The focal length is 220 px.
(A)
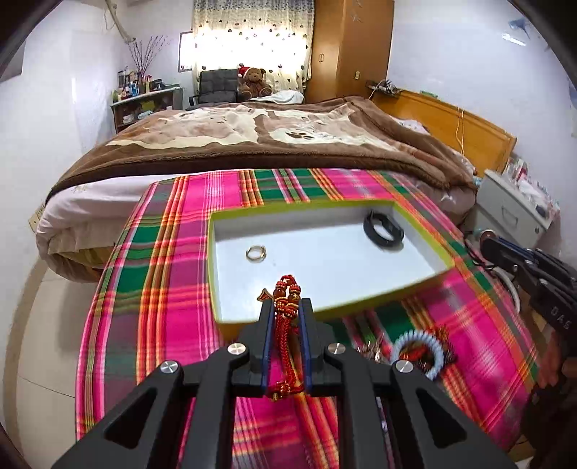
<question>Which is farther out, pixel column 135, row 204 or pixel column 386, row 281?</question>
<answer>pixel column 135, row 204</answer>
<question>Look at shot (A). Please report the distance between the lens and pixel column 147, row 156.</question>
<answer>48.0 cm</answer>
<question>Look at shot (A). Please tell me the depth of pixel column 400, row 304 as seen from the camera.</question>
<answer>21.4 cm</answer>
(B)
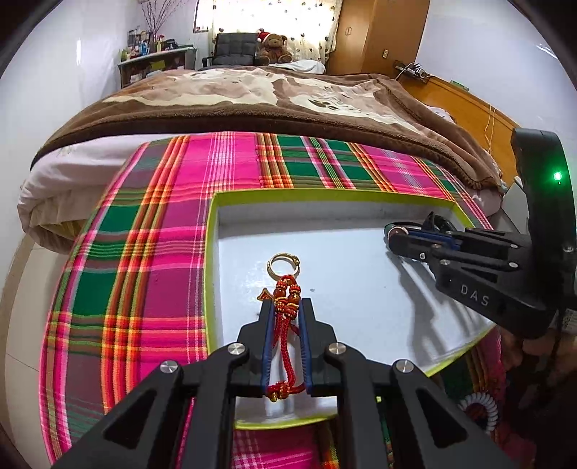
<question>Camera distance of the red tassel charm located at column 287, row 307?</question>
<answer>12.7 cm</answer>
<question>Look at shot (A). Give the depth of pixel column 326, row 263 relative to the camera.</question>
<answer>25.0 cm</answer>
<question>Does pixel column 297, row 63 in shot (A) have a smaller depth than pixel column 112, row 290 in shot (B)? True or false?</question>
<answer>false</answer>
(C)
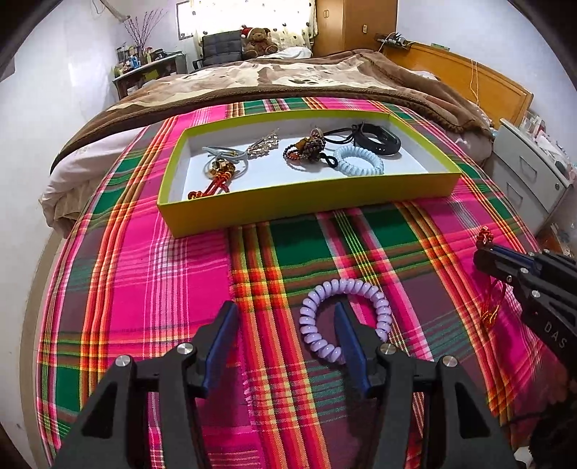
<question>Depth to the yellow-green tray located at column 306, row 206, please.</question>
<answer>16.0 cm</answer>
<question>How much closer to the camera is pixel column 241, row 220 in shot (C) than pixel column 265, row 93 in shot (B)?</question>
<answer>54.5 cm</answer>
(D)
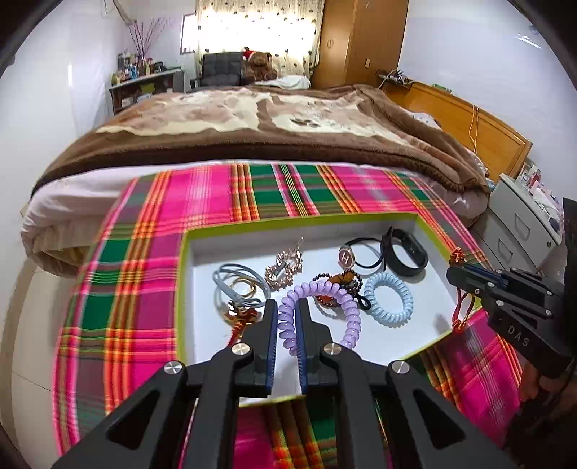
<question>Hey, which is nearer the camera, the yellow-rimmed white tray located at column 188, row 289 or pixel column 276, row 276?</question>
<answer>the yellow-rimmed white tray located at column 188, row 289</answer>
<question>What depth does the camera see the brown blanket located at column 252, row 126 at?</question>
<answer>65.1 cm</answer>
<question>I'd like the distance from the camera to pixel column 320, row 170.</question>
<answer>35.4 cm</answer>
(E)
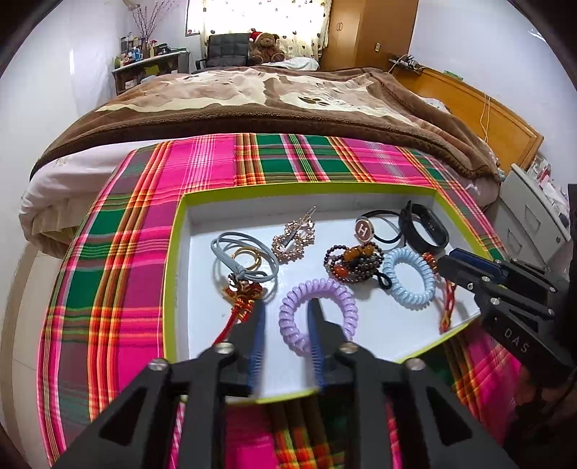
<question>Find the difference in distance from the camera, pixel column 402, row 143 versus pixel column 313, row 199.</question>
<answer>26.4 cm</answer>
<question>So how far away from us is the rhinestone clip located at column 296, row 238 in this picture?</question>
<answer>18.0 cm</answer>
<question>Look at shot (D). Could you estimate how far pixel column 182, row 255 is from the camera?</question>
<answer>17.1 cm</answer>
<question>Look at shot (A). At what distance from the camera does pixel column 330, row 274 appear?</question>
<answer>23.8 cm</answer>
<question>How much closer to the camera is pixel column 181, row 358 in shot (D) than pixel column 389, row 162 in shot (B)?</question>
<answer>19.2 cm</answer>
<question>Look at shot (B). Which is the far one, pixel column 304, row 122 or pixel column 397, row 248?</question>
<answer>pixel column 304, row 122</answer>
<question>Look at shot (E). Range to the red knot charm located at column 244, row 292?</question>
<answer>14.0 cm</answer>
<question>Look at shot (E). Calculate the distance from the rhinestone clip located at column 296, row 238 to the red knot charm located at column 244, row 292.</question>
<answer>6.5 cm</answer>
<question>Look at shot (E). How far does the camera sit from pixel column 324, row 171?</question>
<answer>26.1 cm</answer>
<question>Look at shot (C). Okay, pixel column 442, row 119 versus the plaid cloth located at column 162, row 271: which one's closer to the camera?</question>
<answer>the plaid cloth located at column 162, row 271</answer>
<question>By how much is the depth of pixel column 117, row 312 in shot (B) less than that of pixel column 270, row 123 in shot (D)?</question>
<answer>62.9 cm</answer>
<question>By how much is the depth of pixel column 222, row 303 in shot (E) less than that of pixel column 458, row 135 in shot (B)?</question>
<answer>51.0 cm</answer>
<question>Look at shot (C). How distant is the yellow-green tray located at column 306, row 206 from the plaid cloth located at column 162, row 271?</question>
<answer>11.4 cm</answer>
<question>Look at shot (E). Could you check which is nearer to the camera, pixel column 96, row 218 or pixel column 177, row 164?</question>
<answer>pixel column 96, row 218</answer>
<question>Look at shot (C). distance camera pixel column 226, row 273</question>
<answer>13.9 cm</answer>
